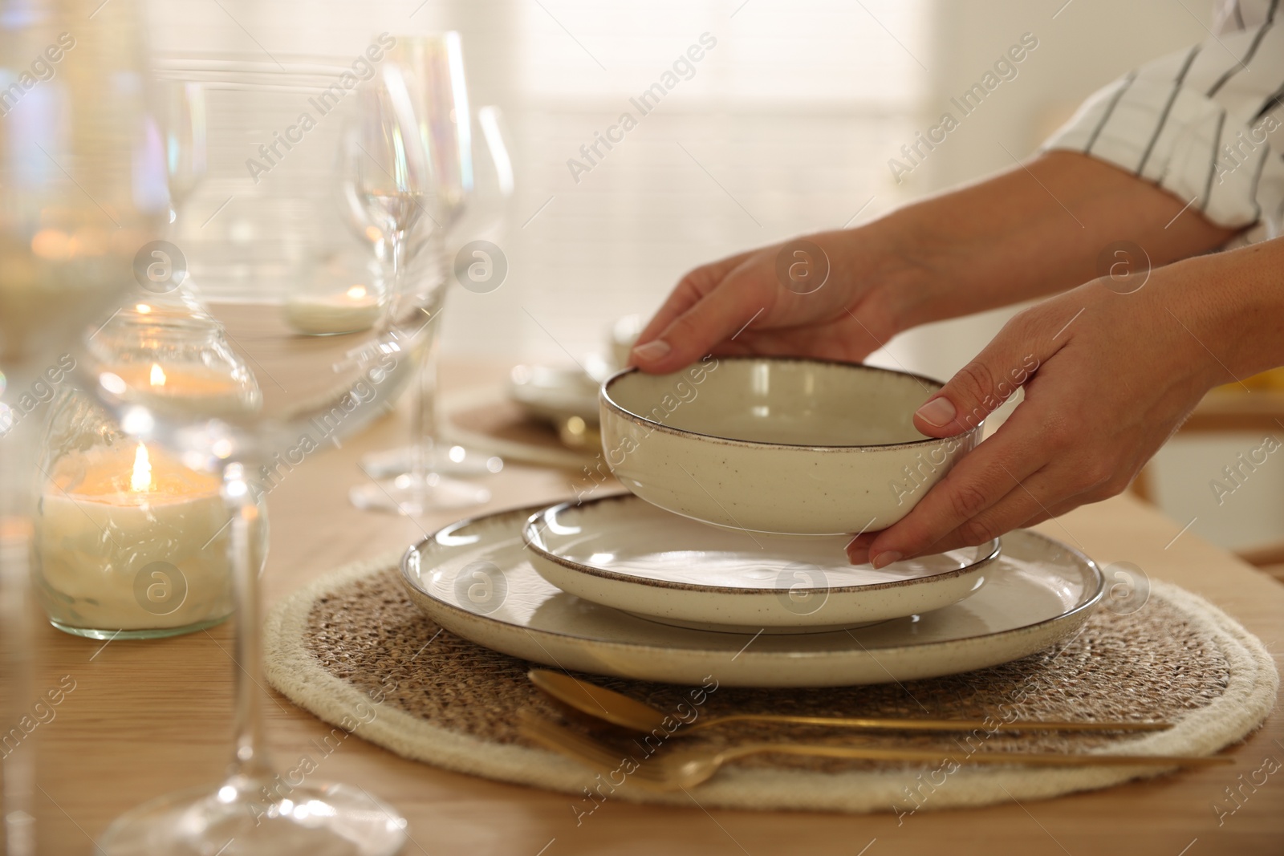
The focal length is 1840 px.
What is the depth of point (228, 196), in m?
0.520
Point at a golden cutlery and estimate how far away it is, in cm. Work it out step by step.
Position in the image: (708, 761)
Endpoints: (518, 725), (1232, 761)
Size in pixels = sqrt((1232 - 518)^2 + (761 - 725)^2) = 715 px
True size ≈ 22.3 cm
Depth = focal length * true size / size in pixels = 1840 * 22.3 / 715 = 57.4 cm
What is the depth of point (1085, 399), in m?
0.734
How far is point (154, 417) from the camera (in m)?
0.516
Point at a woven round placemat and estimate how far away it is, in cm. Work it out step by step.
Position in the image: (481, 702)
Endpoints: (273, 679), (1266, 710)
Size in pixels = sqrt((1266 - 273)^2 + (710 - 679)^2) = 993 px
True size ≈ 34.2 cm
Depth = focal length * true size / size in pixels = 1840 * 34.2 / 993 = 63.4 cm
